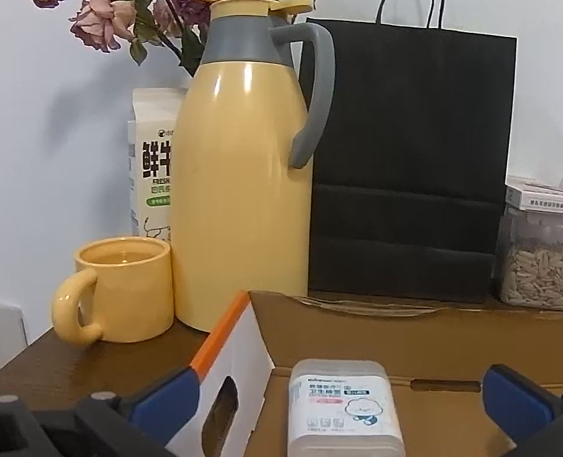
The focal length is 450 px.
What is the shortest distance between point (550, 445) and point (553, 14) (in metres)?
0.67

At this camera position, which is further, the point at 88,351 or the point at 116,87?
the point at 116,87

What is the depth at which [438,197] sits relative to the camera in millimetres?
496

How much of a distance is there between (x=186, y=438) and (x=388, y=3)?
0.58 metres

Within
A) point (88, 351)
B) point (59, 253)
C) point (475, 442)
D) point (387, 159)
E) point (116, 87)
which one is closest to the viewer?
point (475, 442)

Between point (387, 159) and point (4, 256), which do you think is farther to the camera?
point (4, 256)

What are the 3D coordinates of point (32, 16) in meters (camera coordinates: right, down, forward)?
(-0.466, -0.389, 0.656)

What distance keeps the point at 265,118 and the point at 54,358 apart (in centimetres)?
28.3

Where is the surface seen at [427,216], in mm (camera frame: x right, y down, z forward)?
(170, -15, 502)

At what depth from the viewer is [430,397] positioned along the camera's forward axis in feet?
1.02

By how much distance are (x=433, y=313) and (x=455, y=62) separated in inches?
12.17

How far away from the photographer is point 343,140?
1.675 ft

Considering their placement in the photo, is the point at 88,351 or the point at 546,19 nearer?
the point at 88,351

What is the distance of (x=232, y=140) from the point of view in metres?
0.38

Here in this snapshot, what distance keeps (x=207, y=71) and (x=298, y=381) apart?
27.9 cm

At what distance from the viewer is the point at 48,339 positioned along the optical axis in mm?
385

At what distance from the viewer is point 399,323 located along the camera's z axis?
0.32 m

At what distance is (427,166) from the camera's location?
0.49m

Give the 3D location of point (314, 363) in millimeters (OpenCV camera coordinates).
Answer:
(20, 87, 279)

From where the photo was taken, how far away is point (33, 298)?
778mm

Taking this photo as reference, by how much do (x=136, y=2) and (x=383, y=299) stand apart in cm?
47.8

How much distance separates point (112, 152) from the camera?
0.68m

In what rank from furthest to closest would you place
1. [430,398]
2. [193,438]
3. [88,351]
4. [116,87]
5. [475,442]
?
1. [116,87]
2. [88,351]
3. [430,398]
4. [475,442]
5. [193,438]
